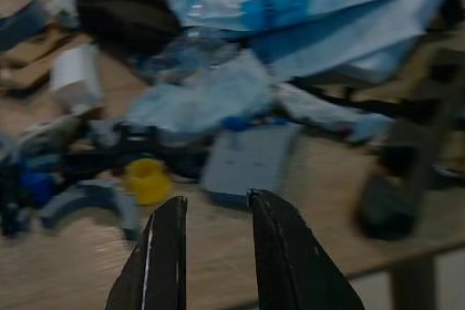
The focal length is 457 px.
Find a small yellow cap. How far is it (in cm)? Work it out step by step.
Pixel: (147, 180)
Endpoints: (130, 190), (164, 173)
Span in pixels = sqrt((164 - 130)**2 + (190 - 173)**2) = 38 px
Actual span ~ 2.5 cm
Depth = focal length * actual span / span in pixels = 457 * 2.5 / 38 = 30.1 cm
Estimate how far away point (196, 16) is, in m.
0.42
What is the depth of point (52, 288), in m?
0.25
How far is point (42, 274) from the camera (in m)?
0.26
